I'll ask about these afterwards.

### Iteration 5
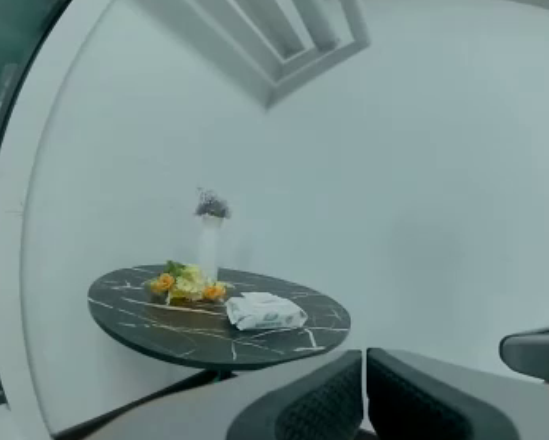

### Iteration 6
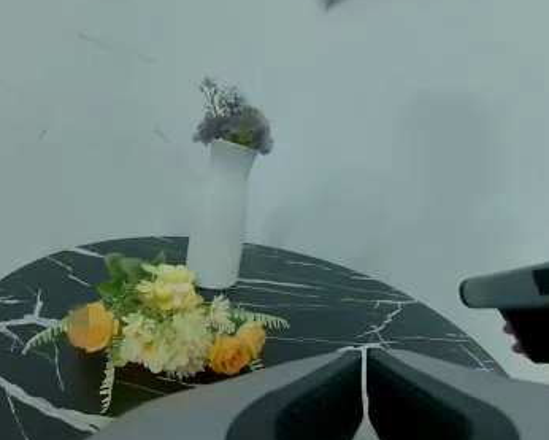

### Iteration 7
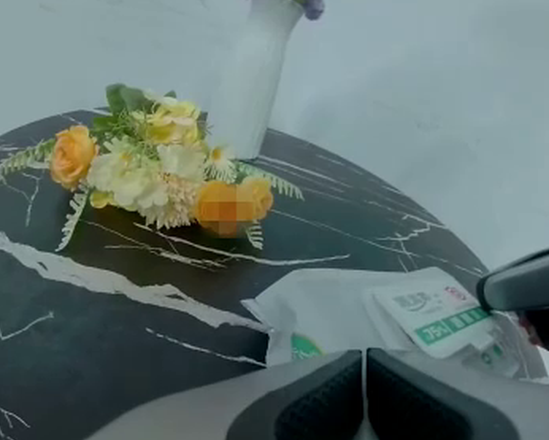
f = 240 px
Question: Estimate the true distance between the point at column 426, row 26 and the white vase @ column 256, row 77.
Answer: 49.2 centimeters

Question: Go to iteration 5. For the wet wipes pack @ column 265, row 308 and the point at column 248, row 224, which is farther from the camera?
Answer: It would be the point at column 248, row 224.

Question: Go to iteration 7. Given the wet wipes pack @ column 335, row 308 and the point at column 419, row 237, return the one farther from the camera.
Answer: The point at column 419, row 237.

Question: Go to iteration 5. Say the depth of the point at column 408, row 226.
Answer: Roughly 84.8 centimeters.

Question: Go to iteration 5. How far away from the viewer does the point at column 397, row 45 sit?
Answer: 98.7 centimeters.

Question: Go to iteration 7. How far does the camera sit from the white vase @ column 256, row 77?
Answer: Estimated at 32.6 centimeters.

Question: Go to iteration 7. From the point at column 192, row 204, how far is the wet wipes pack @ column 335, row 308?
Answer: That's roughly 13.4 centimeters.

